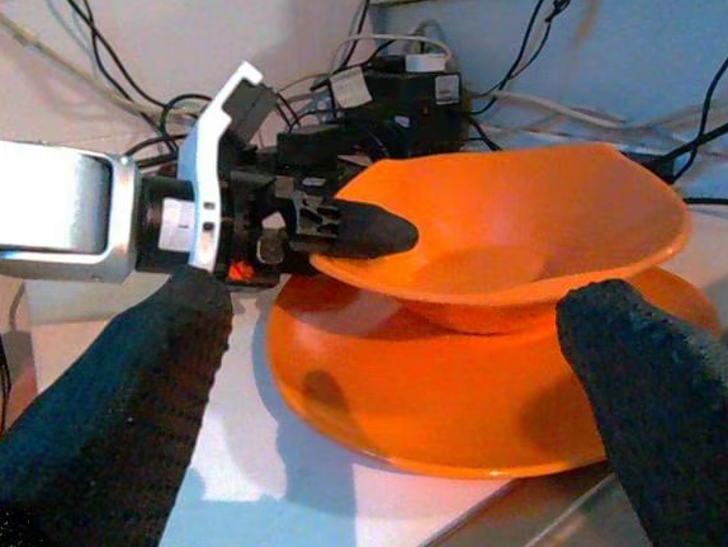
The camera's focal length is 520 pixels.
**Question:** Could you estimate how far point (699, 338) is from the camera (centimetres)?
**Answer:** approx. 7.1 centimetres

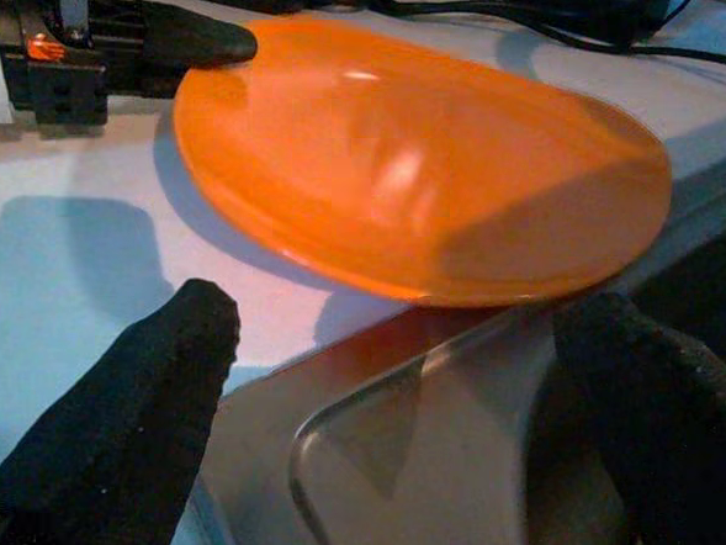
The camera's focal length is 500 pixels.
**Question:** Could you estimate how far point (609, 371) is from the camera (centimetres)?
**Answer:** approx. 8.5 centimetres

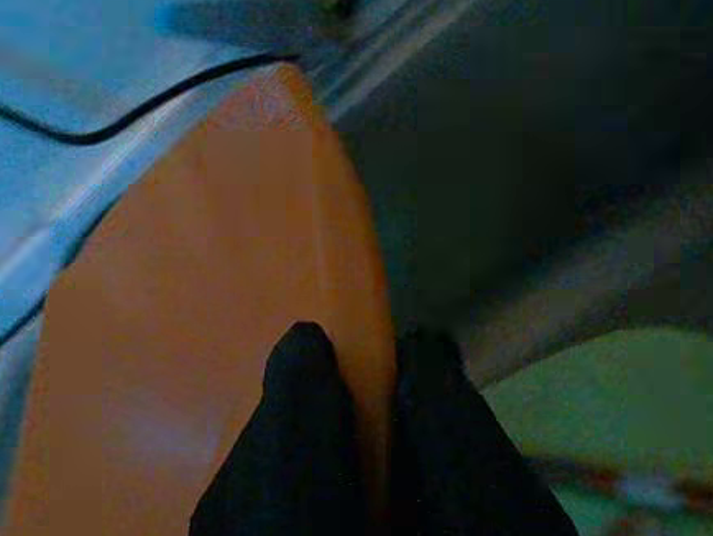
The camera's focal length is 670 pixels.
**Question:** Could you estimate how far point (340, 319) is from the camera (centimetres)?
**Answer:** approx. 9.0 centimetres

